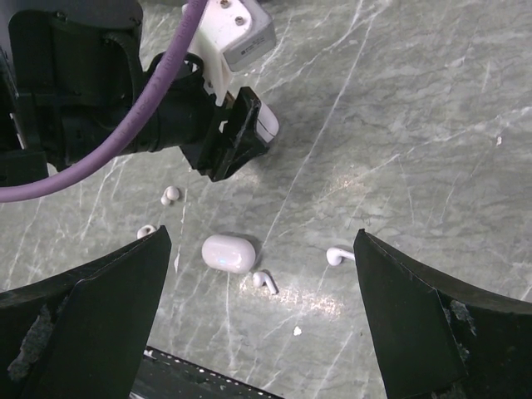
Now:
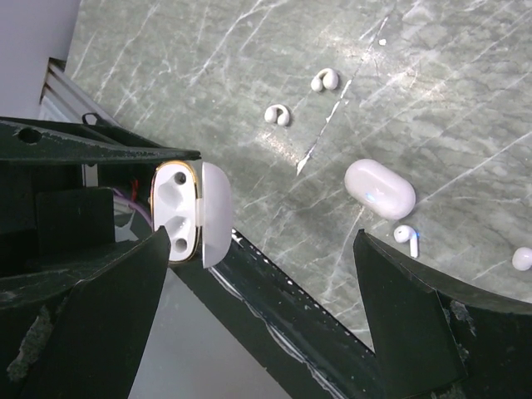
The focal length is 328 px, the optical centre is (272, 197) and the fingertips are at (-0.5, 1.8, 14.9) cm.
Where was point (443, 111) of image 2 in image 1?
[247, 183]
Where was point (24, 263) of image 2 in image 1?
out of view
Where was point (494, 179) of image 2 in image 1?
[294, 211]
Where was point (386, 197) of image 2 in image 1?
[232, 256]
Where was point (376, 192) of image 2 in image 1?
[225, 256]
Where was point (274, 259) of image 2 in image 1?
[183, 356]
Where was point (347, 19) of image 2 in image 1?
[171, 152]
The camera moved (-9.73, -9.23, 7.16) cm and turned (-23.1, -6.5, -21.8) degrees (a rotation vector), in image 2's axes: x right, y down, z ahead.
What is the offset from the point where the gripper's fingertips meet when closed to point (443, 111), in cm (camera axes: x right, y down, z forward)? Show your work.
Match in image 1: (247, 183)
Lens distortion: small
Corrected for the turn = (247, 183) rotated by (23.1, 6.5, 21.8) degrees = (318, 42)
Disparity in x = 318 - 443 = -125 px
Pixels from centre = 318 - 272 = 46 px
Depth = (focal length * move right - pixels from centre * move ahead) / disparity = (328 * (-9.73) - 46 * 7.16) / (-125) = (-3191.44 - 329.36) / (-125) = -3520.8 / (-125) = 28.2 cm
Right of the camera ≈ 14.9 cm
Down from the camera ≈ -7.5 cm
From the fingertips = (right, down, depth) - fingertips = (14.9, -7.5, 28.2) - (-0.5, 1.8, 14.9) = (15.4, -9.3, 13.3) cm
Would closing now pinch that exact spot? no
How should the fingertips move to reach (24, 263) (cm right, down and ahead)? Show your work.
Match in image 1: out of view, so can't triangulate
Depth ≈ 18.1 cm
Right of the camera ≈ -13.9 cm
Down from the camera ≈ 3.7 cm
From the fingertips = (right, down, depth) - fingertips = (-13.9, 3.7, 18.1) - (-0.5, 1.8, 14.9) = (-13.4, 1.9, 3.2) cm
Would closing now pinch that exact spot? no
